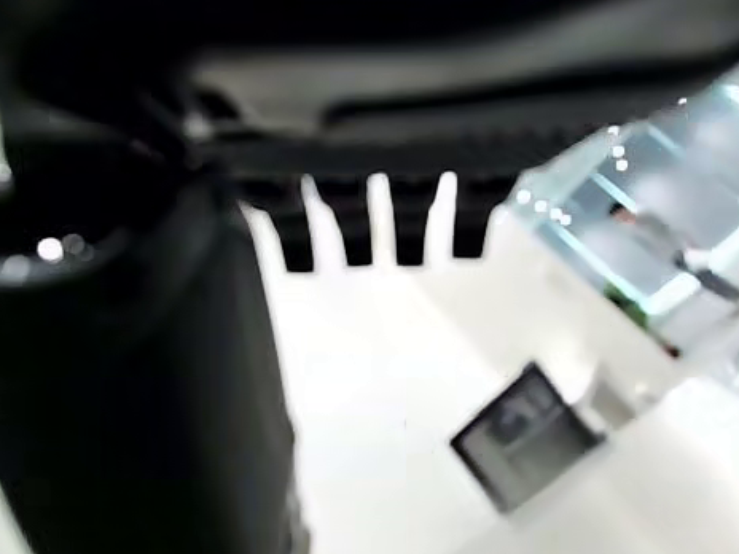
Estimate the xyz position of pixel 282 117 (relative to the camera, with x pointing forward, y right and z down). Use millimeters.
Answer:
(56, -10, -18)

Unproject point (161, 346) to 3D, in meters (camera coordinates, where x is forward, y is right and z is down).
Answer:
(0.065, -0.027, 0.009)

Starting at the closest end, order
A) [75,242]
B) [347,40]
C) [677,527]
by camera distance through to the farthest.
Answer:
[347,40] < [75,242] < [677,527]

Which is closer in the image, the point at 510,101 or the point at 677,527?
the point at 510,101

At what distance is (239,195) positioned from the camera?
83 millimetres

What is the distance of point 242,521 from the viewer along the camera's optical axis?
8.2 centimetres

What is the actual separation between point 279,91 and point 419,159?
0.024 meters

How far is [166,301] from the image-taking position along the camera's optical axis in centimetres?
6.4

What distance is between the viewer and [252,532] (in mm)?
84

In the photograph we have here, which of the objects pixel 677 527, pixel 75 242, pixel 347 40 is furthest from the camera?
pixel 677 527

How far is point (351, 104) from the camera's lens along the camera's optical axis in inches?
2.09

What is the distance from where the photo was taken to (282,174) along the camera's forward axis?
71 millimetres

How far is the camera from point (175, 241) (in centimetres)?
6.3

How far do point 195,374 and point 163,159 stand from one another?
0.096 feet

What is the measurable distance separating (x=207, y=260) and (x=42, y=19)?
31mm

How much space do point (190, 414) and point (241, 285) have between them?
0.019 meters

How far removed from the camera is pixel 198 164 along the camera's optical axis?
0.065 meters

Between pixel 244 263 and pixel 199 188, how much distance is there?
0.045 feet

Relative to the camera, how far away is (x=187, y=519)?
0.076m

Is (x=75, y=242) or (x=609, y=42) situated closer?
(x=609, y=42)

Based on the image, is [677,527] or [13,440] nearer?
[13,440]

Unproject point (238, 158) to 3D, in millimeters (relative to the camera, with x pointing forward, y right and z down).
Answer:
(65, -17, -16)

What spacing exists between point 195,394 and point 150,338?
0.037 feet
